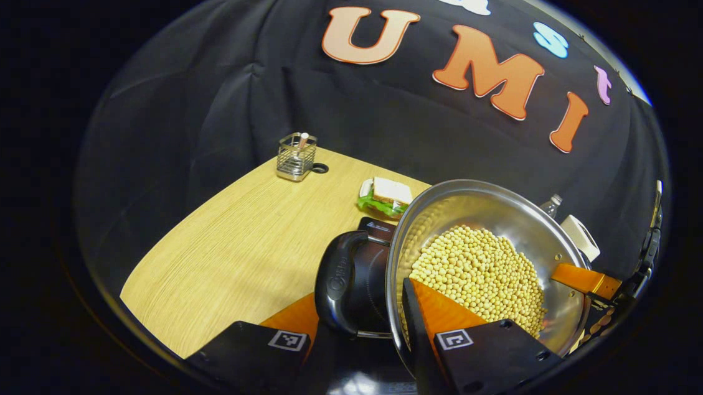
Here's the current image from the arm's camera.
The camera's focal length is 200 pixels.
pixel (329, 76) depth (from camera): 578 mm
less depth (pixel (429, 89) vs pixel (449, 267)): pixel (449, 267)
pixel (245, 255) vs pixel (457, 198) nearer: pixel (457, 198)
